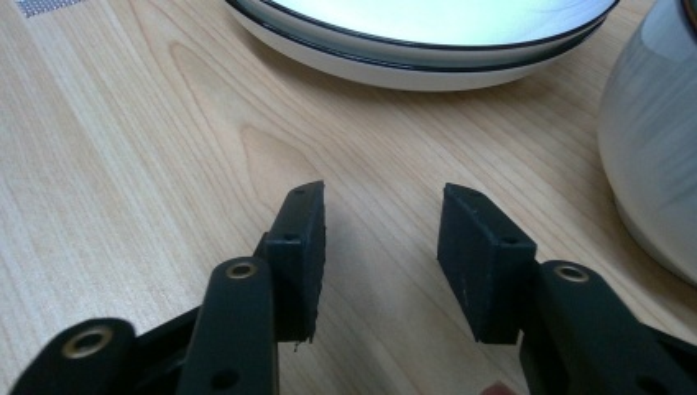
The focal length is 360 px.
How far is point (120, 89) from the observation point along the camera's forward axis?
138mm

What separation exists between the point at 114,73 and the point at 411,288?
0.141m

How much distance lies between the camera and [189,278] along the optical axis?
10.3cm

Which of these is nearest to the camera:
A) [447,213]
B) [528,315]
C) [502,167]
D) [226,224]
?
[528,315]

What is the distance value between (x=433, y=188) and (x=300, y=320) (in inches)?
2.83

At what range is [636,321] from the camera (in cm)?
5.6

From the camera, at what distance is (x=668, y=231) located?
0.087 meters

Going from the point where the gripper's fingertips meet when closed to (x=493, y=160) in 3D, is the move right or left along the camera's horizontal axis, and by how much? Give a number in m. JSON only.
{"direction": "right", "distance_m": 0.046}

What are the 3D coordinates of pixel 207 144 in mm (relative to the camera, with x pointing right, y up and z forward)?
(-50, 19, 128)

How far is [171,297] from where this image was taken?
10.0cm

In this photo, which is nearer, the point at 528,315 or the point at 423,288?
the point at 528,315

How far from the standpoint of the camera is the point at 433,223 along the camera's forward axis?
11.9cm

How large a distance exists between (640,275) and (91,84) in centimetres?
20.8

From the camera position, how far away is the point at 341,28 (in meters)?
0.105

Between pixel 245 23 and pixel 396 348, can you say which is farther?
pixel 245 23

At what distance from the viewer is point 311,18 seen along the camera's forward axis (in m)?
0.107

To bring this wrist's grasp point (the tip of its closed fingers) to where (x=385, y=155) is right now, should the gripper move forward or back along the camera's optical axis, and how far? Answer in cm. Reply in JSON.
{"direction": "forward", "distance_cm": 1.9}

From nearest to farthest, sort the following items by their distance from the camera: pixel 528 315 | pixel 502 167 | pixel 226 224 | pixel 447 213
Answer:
1. pixel 528 315
2. pixel 447 213
3. pixel 226 224
4. pixel 502 167

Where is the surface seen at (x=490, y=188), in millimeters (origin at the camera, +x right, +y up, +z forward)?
(51, 3, 127)

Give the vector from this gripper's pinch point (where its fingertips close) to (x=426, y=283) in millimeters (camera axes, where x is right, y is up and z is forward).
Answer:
(15, -20, -5)

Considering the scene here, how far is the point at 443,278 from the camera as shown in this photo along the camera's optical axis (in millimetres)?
109

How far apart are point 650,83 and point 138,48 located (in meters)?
0.178

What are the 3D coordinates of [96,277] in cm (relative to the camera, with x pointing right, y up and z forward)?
(-7.2, -2.3, 10.1)

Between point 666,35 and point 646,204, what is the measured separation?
0.133ft

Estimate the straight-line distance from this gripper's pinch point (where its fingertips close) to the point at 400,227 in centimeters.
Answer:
1.0

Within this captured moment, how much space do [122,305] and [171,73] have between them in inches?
3.69

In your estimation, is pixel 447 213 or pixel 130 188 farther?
pixel 130 188
